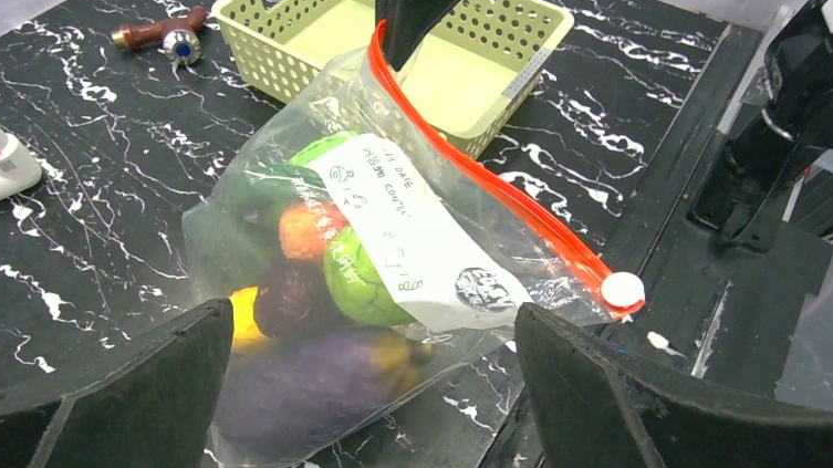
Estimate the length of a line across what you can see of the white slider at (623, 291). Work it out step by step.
Real size: about 1.4 cm
Edges: (623, 272), (623, 308)
Size in pixels = 308 - 272 = 36 px
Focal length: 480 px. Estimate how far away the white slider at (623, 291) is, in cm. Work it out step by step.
Depth = focal length * real size / size in pixels = 480 * 1.4 / 36 = 18.7 cm
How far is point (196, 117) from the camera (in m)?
0.50
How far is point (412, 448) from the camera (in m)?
0.33
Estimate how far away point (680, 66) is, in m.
0.55
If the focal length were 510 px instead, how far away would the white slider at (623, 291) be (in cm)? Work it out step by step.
Depth = focal length * real size / size in pixels = 510 * 1.4 / 36 = 19.8 cm
